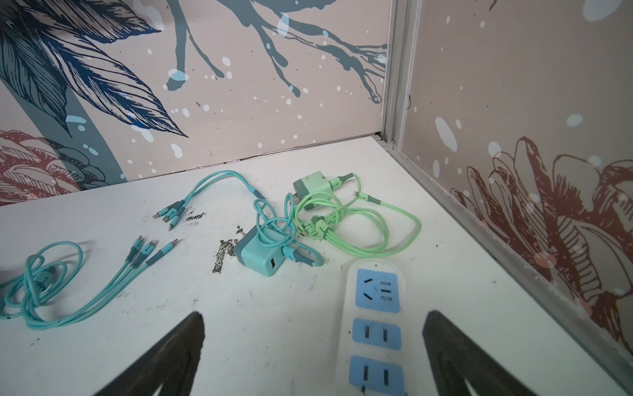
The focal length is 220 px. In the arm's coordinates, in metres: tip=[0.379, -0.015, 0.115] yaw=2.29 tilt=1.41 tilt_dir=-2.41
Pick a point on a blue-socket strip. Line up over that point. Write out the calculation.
Blue-socket strip: at (376, 285)
Where the gripper would land: below the image
Error right in the image ≈ 0.050 m
Error up in the image ≈ 0.065 m
Image right, in the arm's axes = (cos(yaw), sin(yaw)) = (cos(2.29), sin(2.29)) = (-0.659, 0.752)
Image up, in the arm's axes = (-sin(yaw), cos(yaw)) = (-0.752, -0.659)
Move = error right × image right + error up × image up = 0.050 × (-0.659, 0.752) + 0.065 × (-0.752, -0.659) = (-0.082, -0.005) m
Target = tip + move = (0.379, -0.015) + (-0.082, -0.005) = (0.297, -0.020) m
Distance to move = √((-0.082)² + (-0.005)²) = 0.082 m
Lined up before the move (within 0.02 m)? 0.082 ≥ 0.02, so no
